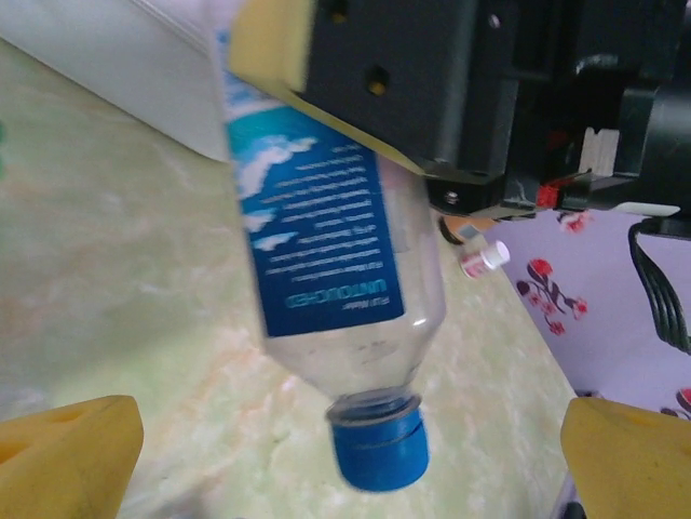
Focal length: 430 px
<question>Distance from the point at 623,433 to the point at 613,388?
(1) 0.632 m
(2) 1.271 m
(3) 2.555 m</question>
<answer>(1) 0.632 m</answer>
<question>What's the distance to the blue cap @ 378,441 from the camera position?
(1) 0.123 m
(2) 0.070 m</question>
<answer>(1) 0.123 m</answer>
<question>Of the two, the point at 613,388 and the point at 623,433, which one is farther back?
(1) the point at 623,433
(2) the point at 613,388</question>
<answer>(2) the point at 613,388</answer>
